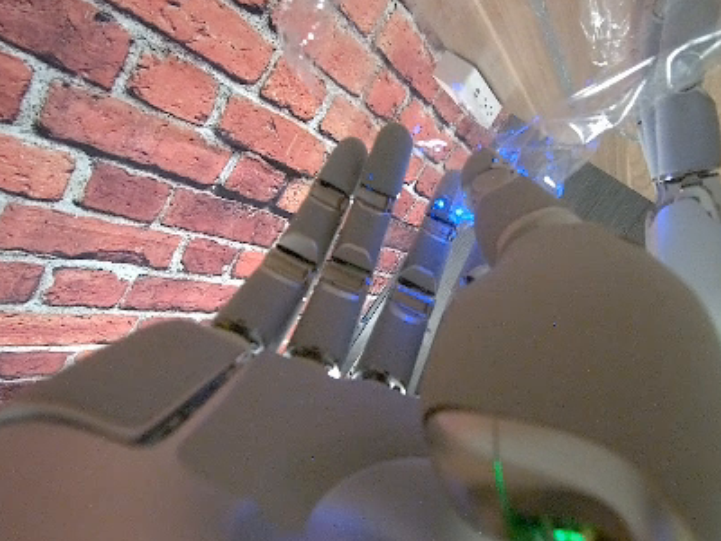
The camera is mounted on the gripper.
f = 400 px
the spot at pixel (110, 64) or the spot at pixel (247, 228) nearer to camera
[A] the spot at pixel (247, 228) [B] the spot at pixel (110, 64)
-> [B]
How far is the spot at pixel (676, 150) from where the picture was taken?
[A] 9 centimetres [B] 15 centimetres [C] 6 centimetres
-> [B]
The spot at pixel (53, 67) is how far from the camera?
[A] 27 centimetres [B] 41 centimetres
-> [B]
Is the spot at pixel (186, 536) out past 7 centimetres from the camera?
[A] No [B] Yes
-> [A]
Looking at this photo, what's the depth of the spot at pixel (109, 103)?
[A] 84 centimetres [B] 45 centimetres
-> [B]
Estimate the distance from the camera to the spot at pixel (720, 311).
[A] 21 centimetres [B] 15 centimetres
-> [B]
How far is the spot at pixel (110, 64) located from the spot at pixel (676, 150)?
[A] 28 centimetres [B] 49 centimetres [C] 85 centimetres
-> [B]
Next, the distance between the spot at pixel (53, 67) and the spot at pixel (247, 228).
[A] 64 centimetres [B] 13 centimetres [C] 29 centimetres
-> [C]
